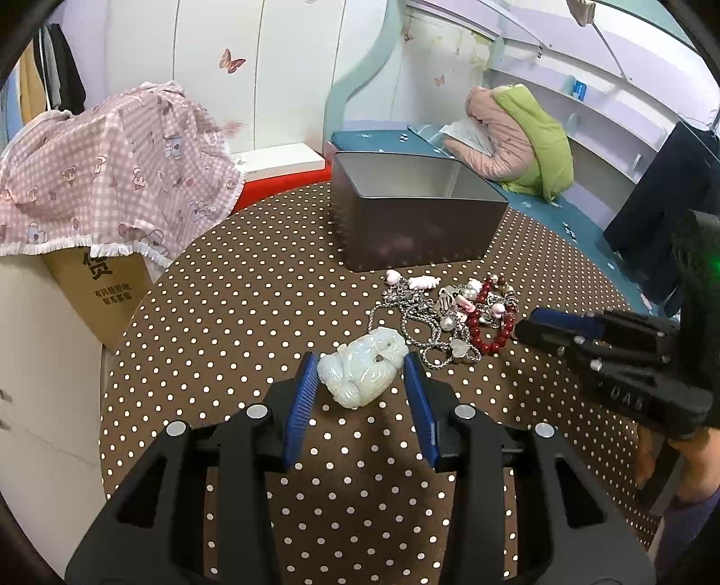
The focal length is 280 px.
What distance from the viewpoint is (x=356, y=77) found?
1.13 metres

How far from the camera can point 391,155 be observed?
24.7 cm

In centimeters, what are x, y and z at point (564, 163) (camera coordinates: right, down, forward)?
(101.0, -62.5, 98.6)

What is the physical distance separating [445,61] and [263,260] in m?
1.82

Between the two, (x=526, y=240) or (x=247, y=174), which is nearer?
(x=526, y=240)

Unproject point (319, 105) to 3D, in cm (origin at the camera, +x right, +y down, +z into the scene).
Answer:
(-21.1, -96.0, 120.2)

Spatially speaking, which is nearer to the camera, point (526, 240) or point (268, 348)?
point (268, 348)

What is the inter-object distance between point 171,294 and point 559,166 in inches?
59.40

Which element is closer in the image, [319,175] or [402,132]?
[319,175]

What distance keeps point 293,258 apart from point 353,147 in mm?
1170

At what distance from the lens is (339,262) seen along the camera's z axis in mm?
231

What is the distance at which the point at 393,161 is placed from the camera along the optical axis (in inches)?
9.95

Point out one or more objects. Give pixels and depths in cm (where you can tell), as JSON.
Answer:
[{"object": "dark red bead bracelet", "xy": [474, 331]}, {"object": "pale green carved jade-like pendant", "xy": [362, 373], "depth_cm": 11.7}]

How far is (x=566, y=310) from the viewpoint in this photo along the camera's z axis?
0.740 feet

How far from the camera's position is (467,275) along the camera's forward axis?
240mm

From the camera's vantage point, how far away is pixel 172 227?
0.68m

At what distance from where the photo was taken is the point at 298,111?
3.872ft

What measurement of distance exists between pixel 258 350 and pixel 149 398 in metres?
0.08
